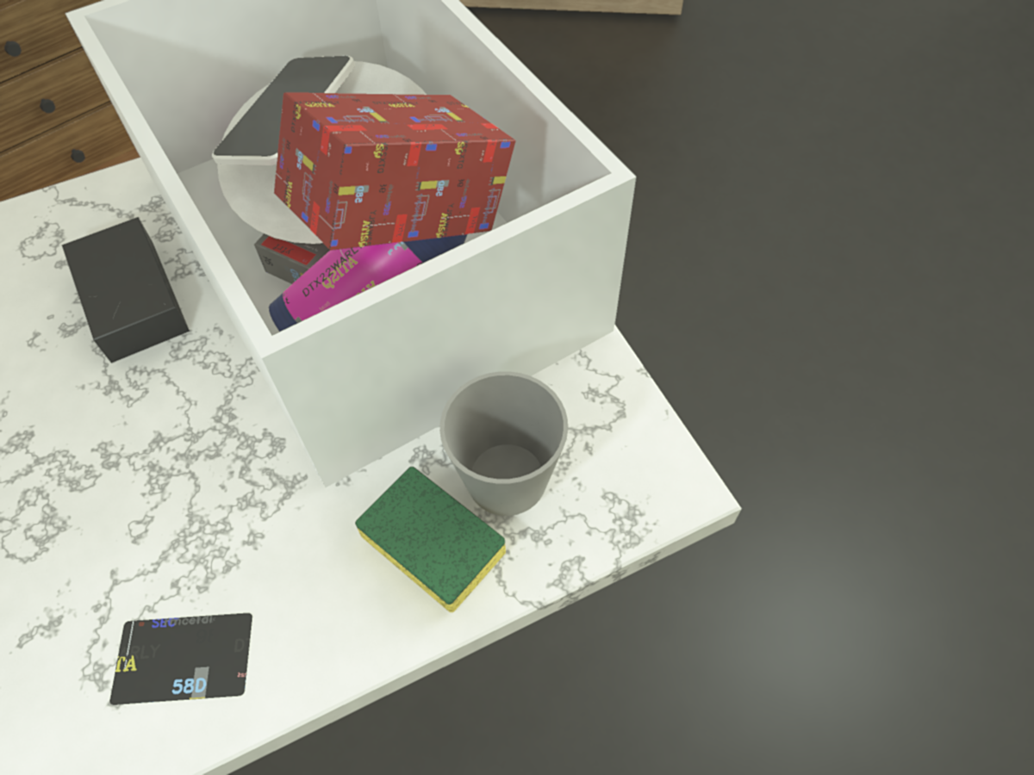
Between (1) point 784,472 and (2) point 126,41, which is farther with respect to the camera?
(1) point 784,472

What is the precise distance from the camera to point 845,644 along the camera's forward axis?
1403 millimetres

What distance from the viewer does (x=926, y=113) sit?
210.1 cm

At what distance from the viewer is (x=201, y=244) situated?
0.508 m

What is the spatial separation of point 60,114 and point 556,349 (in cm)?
153.9

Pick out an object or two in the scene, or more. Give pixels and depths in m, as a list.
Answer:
- cup (504, 439): 0.615 m
- box (389, 167): 0.490 m

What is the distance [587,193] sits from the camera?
52.7 centimetres

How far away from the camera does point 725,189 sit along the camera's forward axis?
197.1cm

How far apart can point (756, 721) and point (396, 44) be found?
45.14 inches

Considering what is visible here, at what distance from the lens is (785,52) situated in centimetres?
223.6

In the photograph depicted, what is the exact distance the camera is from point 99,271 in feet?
2.216

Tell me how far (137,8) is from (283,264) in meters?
0.225

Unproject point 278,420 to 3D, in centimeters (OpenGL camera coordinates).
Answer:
(-18.4, -2.6, -63.8)

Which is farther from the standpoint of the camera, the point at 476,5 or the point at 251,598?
the point at 476,5

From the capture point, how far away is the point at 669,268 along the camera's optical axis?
1844 mm

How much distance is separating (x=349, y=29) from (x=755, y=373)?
1168 millimetres

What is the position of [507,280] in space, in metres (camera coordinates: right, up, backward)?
(-0.006, 0.070, -0.540)
